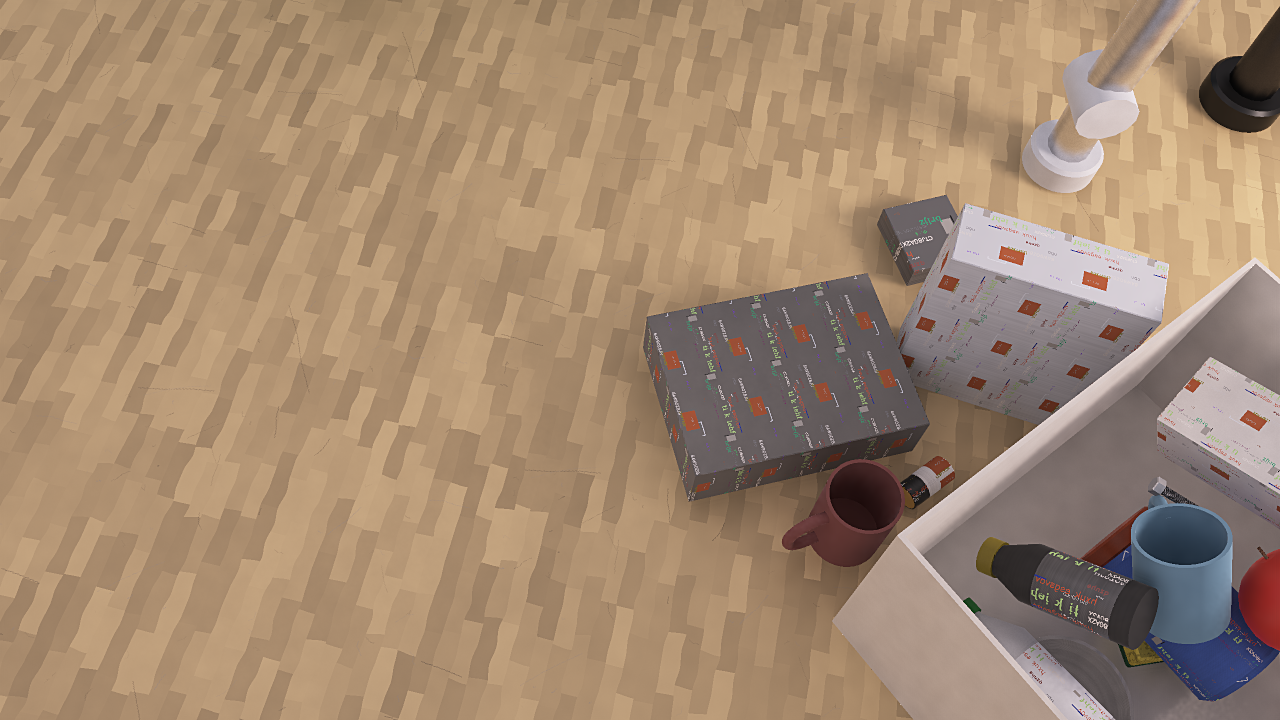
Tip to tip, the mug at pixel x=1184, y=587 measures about 4.1 inches.
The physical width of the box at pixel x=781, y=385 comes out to 8.8 inches.
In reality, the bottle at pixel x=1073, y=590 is 1.8 inches wide.
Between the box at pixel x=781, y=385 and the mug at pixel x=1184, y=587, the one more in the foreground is the mug.
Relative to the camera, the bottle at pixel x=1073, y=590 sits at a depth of 33.0 inches.
